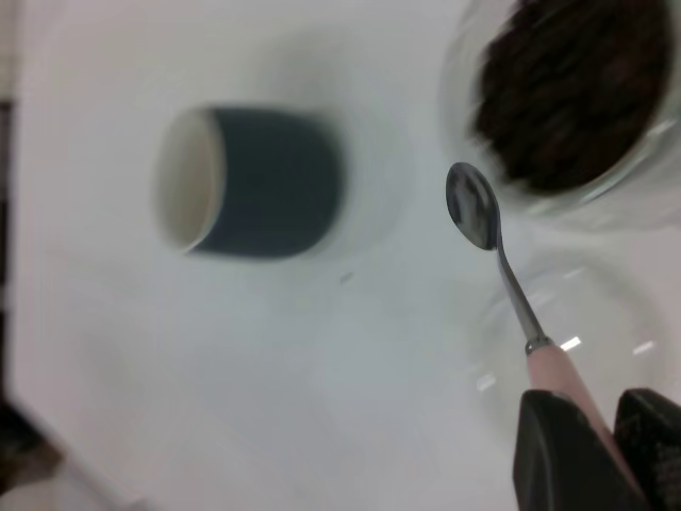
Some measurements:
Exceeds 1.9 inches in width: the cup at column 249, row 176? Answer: Yes
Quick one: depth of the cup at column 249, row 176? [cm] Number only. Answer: 35.0
